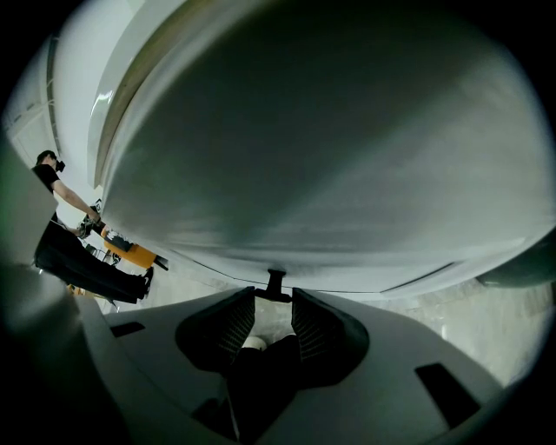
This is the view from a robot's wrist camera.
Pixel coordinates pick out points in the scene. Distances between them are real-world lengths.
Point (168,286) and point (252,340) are 86.5 cm apart.
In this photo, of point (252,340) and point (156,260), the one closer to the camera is point (252,340).
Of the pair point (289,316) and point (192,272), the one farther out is point (192,272).
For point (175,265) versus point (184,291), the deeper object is point (175,265).
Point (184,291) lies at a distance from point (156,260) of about 42.1 cm.
